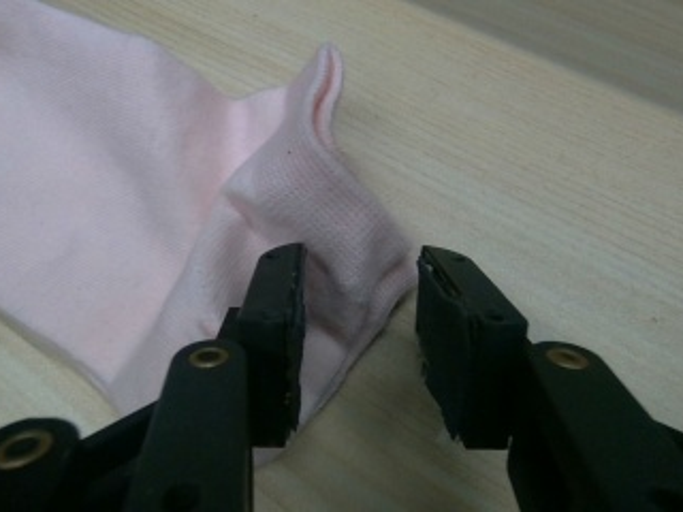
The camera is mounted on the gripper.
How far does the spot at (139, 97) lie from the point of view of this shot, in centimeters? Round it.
About 13 cm
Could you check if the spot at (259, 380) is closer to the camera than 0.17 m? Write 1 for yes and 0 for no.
1
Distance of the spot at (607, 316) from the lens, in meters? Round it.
About 0.11 m
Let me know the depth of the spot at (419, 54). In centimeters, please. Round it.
About 14 cm
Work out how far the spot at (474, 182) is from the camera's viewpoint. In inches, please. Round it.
About 5 in
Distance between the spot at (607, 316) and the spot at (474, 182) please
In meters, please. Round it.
About 0.05 m
